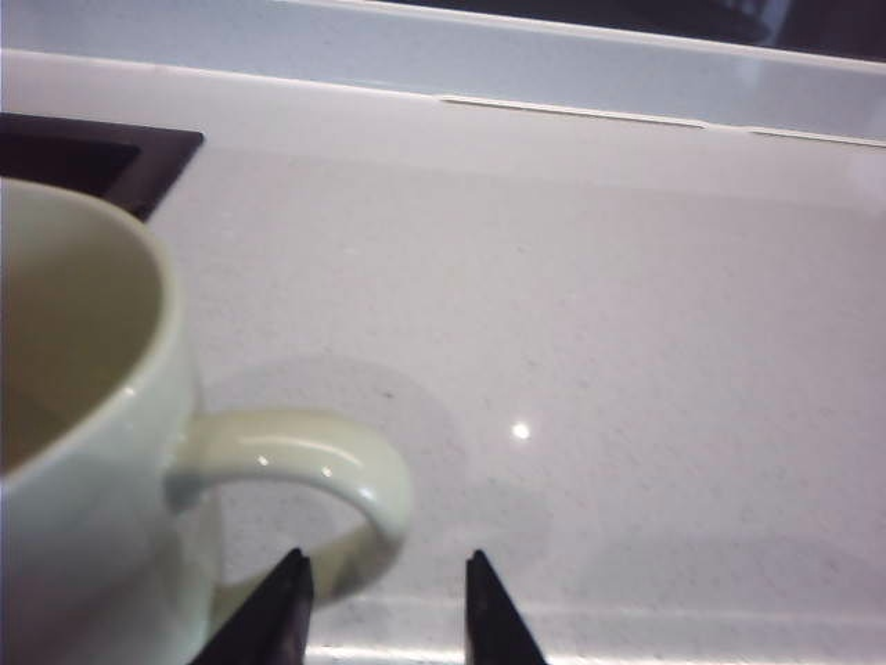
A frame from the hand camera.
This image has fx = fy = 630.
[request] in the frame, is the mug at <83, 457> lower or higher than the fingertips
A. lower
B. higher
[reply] B. higher
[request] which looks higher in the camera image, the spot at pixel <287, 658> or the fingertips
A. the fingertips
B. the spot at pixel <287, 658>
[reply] A. the fingertips
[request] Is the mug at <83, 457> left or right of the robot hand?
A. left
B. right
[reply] A. left
